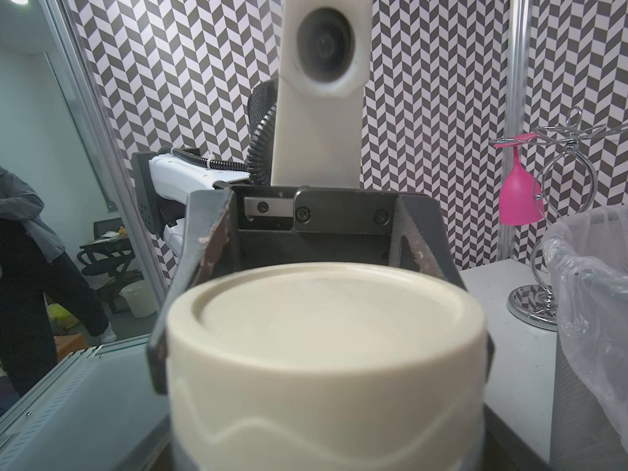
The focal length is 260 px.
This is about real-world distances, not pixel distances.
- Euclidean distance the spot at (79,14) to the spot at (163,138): 24.4 cm
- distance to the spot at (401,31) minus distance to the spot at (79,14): 11.9 cm
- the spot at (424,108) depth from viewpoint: 69.7 cm
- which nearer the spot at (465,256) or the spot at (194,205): the spot at (194,205)
